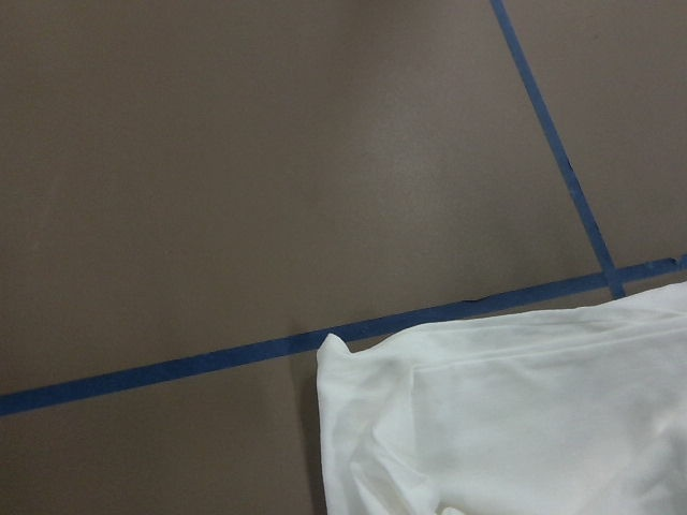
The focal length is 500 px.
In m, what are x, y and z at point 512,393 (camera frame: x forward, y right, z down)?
(0.279, 0.094, 0.074)

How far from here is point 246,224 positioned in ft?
0.96

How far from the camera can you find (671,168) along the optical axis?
14.00 inches

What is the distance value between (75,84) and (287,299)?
187 mm

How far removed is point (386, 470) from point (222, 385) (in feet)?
0.31

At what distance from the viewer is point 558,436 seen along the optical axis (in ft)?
0.91

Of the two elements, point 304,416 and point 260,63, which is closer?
point 304,416

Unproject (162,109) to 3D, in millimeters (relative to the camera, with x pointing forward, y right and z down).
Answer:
(309, -112, -93)

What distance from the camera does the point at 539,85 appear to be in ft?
1.19

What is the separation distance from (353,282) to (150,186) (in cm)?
13.1

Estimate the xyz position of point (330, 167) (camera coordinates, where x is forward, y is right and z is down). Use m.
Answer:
(0.314, -0.009, -0.058)

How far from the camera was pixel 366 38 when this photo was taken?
351 mm

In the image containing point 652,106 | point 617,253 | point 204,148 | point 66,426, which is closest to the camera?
point 66,426

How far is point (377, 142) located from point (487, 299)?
12.2 centimetres

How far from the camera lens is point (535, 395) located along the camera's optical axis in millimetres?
281

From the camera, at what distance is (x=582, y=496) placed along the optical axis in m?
0.27

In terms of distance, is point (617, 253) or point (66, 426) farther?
point (617, 253)

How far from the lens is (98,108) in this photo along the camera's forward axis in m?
0.30

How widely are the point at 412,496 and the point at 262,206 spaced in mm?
178

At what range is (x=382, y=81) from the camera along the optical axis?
341mm

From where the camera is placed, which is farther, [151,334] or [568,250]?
[568,250]

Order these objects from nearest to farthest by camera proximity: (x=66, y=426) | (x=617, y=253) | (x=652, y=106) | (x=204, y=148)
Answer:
(x=66, y=426)
(x=204, y=148)
(x=617, y=253)
(x=652, y=106)

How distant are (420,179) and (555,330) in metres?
0.12
